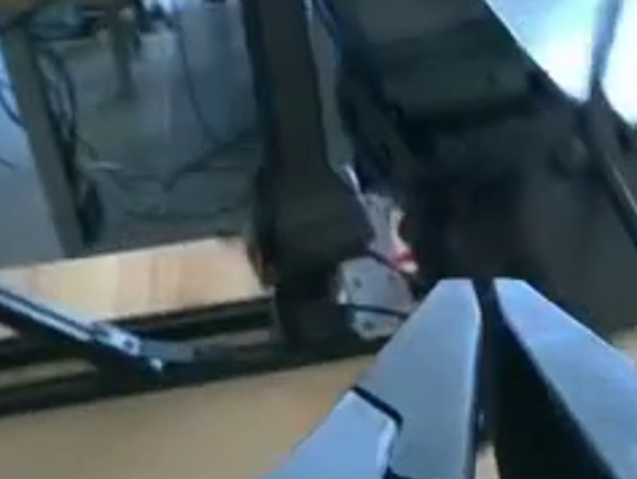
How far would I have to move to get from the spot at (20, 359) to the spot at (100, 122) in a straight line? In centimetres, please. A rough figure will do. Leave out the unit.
184
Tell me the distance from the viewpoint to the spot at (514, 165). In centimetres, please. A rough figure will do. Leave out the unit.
30
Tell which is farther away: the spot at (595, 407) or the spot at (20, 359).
spot at (20, 359)
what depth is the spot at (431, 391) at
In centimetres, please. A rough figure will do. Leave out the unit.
7
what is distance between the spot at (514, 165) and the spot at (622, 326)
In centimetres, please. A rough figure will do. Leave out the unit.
7
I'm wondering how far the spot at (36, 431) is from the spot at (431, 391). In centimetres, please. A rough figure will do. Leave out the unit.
67
